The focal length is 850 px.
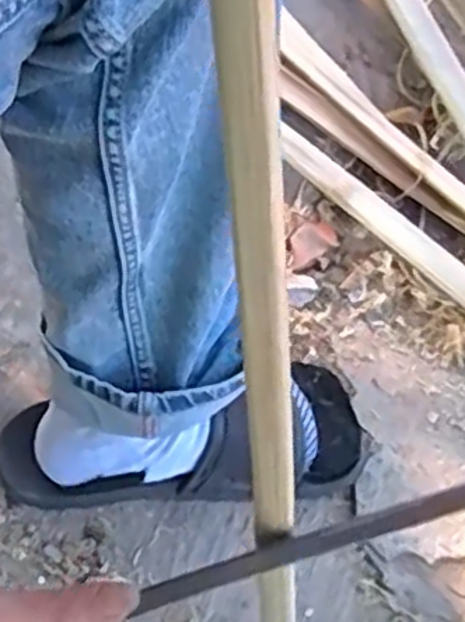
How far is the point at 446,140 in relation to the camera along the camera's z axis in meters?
0.804

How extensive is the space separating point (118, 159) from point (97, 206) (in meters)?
0.040

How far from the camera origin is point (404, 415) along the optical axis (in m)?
0.705

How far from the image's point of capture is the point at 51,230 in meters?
0.444

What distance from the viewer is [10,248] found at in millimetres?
706

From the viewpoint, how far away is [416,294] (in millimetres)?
739

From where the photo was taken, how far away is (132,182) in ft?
1.337

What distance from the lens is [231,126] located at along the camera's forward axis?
0.243 metres

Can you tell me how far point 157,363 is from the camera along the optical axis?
1.710 ft

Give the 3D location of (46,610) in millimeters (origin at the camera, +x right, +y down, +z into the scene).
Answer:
(-76, 123, 338)

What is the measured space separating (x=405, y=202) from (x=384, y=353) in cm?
14.4

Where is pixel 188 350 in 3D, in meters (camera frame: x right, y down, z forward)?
(-0.027, 0.024, 0.509)

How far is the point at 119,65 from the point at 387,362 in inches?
16.93

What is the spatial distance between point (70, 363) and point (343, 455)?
247mm

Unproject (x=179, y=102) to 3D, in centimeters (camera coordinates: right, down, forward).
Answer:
(-2.5, -9.5, 39.0)

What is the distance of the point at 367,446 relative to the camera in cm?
68.5
